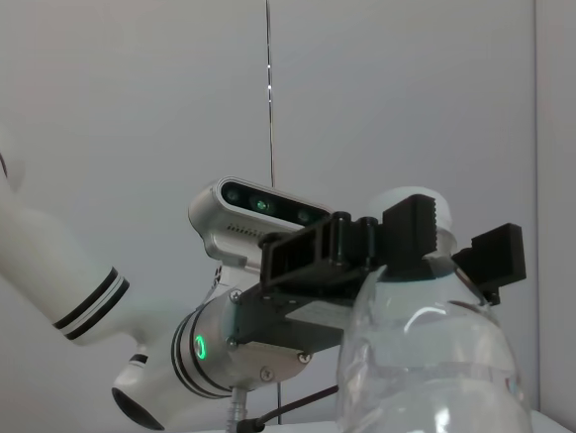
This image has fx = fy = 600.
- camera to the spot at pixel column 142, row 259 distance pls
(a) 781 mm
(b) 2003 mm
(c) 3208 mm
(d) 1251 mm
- (a) 781 mm
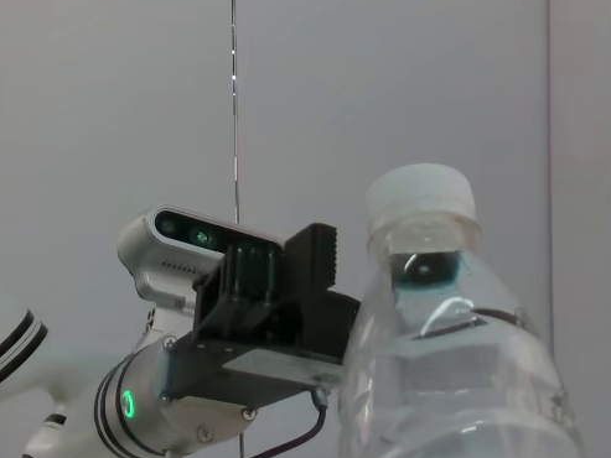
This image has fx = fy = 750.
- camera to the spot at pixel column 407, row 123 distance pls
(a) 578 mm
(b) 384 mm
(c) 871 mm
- (c) 871 mm
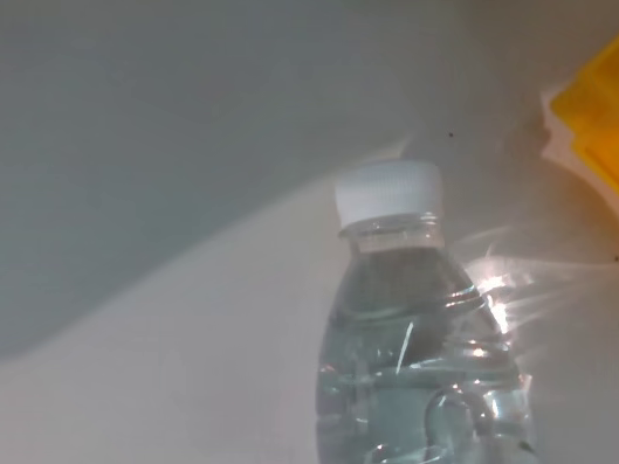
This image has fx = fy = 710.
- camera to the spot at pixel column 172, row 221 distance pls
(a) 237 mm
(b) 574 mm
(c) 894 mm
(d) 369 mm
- (a) 237 mm
